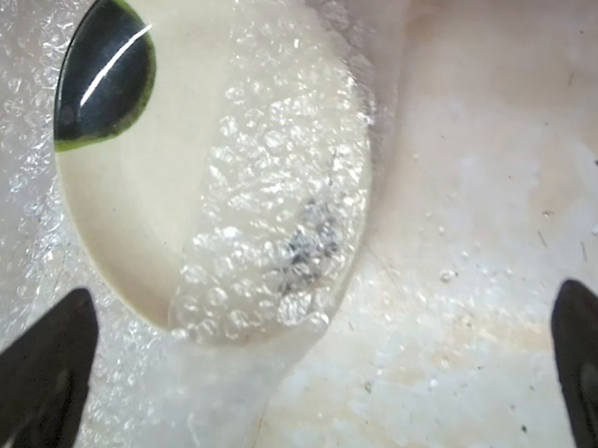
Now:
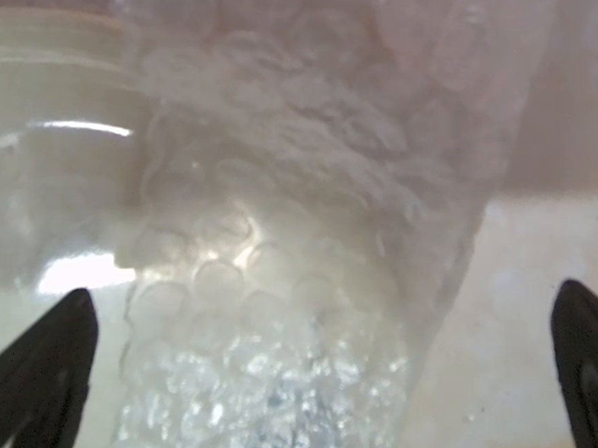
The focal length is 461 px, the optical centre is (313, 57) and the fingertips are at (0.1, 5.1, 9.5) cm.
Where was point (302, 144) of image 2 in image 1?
[308, 24]
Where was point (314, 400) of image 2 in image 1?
[323, 205]
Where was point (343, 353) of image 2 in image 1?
[338, 170]
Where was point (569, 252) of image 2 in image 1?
[522, 149]
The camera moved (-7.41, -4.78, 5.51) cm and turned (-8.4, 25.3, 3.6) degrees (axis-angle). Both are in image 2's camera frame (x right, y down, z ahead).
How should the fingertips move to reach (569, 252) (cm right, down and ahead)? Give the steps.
In image 1: (522, 149)
Lens distortion: small
Without the rotation = (522, 149) rotated by (8.4, -25.3, -3.6) degrees = (307, 68)
Parallax in x = 307 - 569 = -262 px
Pixels from centre = 307 - 313 = -6 px
Depth = (focal length * move right - pixels from centre * move ahead) / parallax = (461 * (-7.41) - (-6) * 5.51) / (-262) = (-3416.01 - (-33.06)) / (-262) = -3382.95 / (-262) = 12.9 cm
Right of the camera: about 7.2 cm
Down from the camera: about 5.1 cm
From the fingertips = (right, down, depth) - fingertips = (7.2, 5.1, 12.9) - (0.1, 5.1, 9.5) = (7.1, 0.0, 3.4) cm
Between the fingers? no
